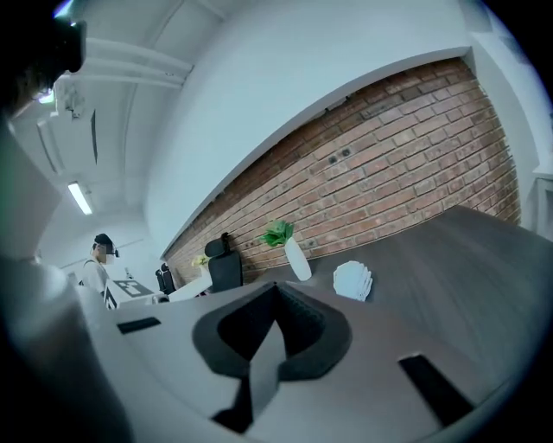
- whats closer to the camera the spot at (211,251) or the spot at (246,193)
= spot at (246,193)
- Farther one, the spot at (203,157) or the spot at (342,191)?
= spot at (203,157)
- The spot at (198,154) or the spot at (163,272), which one's closer?
= spot at (198,154)
